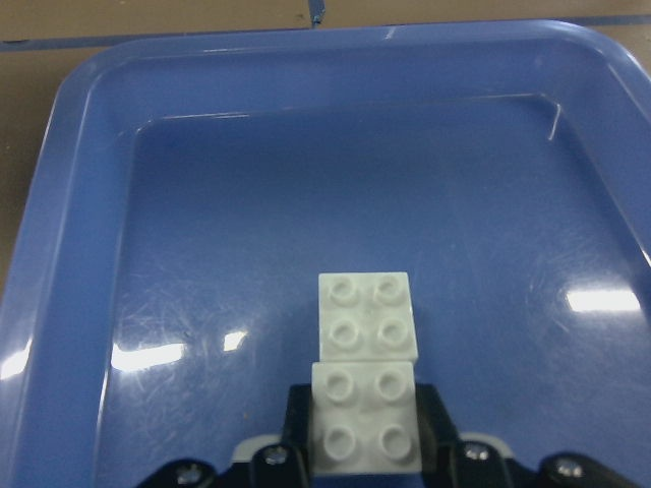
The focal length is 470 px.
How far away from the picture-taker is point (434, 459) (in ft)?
0.41

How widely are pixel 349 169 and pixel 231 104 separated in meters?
0.07

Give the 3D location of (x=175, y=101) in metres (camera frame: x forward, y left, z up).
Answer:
(0.231, 0.074, 0.070)

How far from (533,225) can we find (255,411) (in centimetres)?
14.0

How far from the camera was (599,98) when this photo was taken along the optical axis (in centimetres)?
23.0

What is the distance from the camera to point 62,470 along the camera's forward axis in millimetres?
142

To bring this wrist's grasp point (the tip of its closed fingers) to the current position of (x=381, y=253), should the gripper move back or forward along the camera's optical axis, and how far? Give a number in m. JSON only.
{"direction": "forward", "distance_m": 0.037}

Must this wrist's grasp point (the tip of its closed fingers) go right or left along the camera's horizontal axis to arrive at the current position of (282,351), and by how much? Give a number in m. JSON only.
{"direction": "left", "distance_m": 0.028}

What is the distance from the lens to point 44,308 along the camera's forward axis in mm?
151

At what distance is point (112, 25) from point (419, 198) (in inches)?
8.38

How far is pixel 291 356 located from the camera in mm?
173

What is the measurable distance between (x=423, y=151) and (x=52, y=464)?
19.1 cm

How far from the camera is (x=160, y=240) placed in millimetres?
198

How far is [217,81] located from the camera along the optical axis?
0.23 meters

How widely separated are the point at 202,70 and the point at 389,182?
0.10 m

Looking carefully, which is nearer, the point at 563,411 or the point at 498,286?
the point at 563,411

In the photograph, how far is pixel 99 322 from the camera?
174 mm

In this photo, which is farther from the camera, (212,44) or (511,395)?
(212,44)

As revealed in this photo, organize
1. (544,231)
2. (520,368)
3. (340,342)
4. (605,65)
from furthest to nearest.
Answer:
(605,65) → (544,231) → (520,368) → (340,342)

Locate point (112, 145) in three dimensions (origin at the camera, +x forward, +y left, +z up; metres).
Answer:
(0.214, 0.097, 0.044)

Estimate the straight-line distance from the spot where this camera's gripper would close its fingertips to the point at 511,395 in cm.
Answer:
5.4

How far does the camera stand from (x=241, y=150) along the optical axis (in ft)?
0.74

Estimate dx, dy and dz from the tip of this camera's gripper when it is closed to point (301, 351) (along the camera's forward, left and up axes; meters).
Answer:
(0.014, 0.021, 0.018)

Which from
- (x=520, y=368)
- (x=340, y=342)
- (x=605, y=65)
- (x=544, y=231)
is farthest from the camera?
(x=605, y=65)

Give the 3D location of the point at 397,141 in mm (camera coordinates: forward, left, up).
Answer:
(233, -34, 50)

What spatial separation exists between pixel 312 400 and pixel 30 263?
0.343ft
